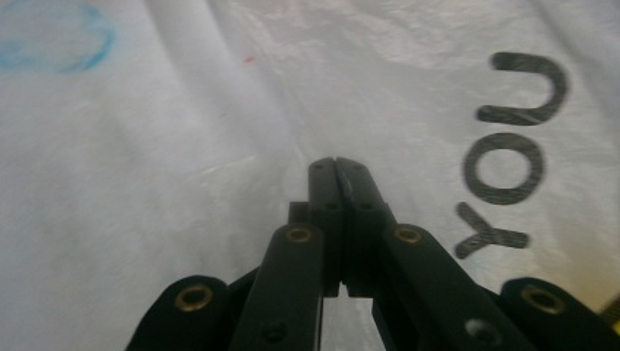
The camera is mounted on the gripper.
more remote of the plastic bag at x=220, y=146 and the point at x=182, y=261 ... The plastic bag at x=220, y=146
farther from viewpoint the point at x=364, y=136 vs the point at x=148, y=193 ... The point at x=364, y=136
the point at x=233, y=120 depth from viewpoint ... 14.3 cm
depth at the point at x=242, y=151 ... 13.8 cm
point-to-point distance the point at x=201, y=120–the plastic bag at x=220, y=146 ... 1.5 cm
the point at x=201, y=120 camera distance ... 14.0 cm
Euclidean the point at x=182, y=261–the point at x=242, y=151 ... 5.0 cm
